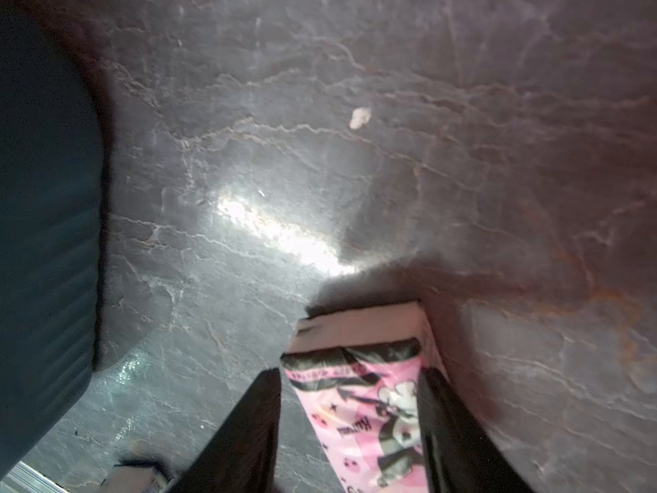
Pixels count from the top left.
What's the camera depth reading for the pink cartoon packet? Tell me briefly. Maybe 10.4 cm.
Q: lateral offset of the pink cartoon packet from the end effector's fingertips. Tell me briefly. 0.3 cm to the right, approximately.
